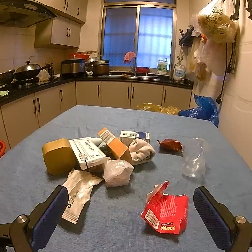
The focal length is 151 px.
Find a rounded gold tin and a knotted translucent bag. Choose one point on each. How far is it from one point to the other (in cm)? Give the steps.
Rounded gold tin: at (58, 157), depth ≈ 26.7 cm
Knotted translucent bag: at (118, 173), depth ≈ 24.5 cm
Difference in the image plane ≈ 12.2 cm
Depth difference = 26.7 - 24.5 = 2.2 cm
Total distance = √(difference in the image plane² + depth difference²) = √(12.2² + 2.2²) = 12.4 cm
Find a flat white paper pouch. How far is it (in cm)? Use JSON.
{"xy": [80, 194], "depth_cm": 22.9}
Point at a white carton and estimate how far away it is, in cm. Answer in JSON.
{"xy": [87, 154], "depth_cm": 27.4}
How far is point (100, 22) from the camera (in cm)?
173.7
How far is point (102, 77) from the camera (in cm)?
166.4
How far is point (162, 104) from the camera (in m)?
1.69
